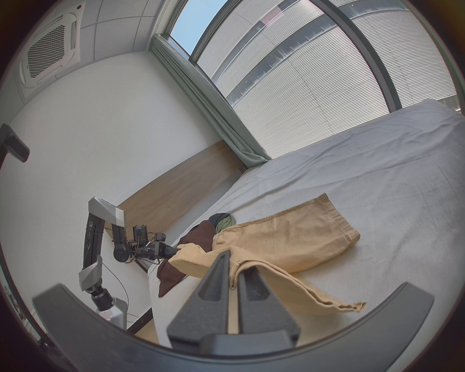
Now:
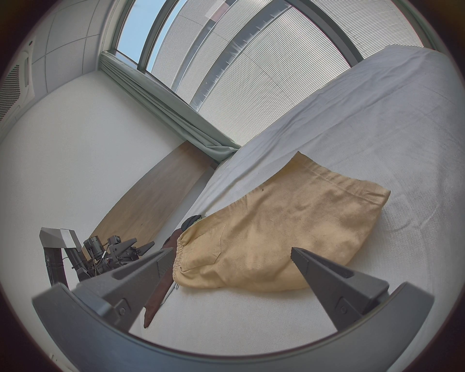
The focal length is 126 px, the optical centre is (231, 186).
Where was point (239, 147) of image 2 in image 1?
[269, 159]
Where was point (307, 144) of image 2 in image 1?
[331, 185]
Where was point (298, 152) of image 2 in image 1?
[324, 193]
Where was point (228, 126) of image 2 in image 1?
[264, 137]
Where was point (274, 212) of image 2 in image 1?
[295, 230]
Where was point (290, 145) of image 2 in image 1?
[317, 179]
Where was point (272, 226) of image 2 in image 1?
[292, 238]
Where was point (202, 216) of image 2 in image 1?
[230, 215]
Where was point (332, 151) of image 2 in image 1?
[346, 198]
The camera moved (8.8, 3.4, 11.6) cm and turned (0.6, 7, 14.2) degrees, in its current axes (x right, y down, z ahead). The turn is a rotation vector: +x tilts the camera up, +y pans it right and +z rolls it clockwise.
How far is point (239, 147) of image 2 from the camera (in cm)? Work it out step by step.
In image 1: (269, 159)
Lens distortion: small
With the camera's turn undone = (269, 159) rotated by (-0.6, -7, -14.2) degrees = (245, 155)
Parallax in y = 155 - 147 = 8 px, too small to triangulate
Depth by eye ≈ 122.8 cm
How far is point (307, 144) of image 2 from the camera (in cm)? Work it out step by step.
In image 1: (331, 185)
Lens distortion: too large to triangulate
Depth by eye ≈ 31.5 cm
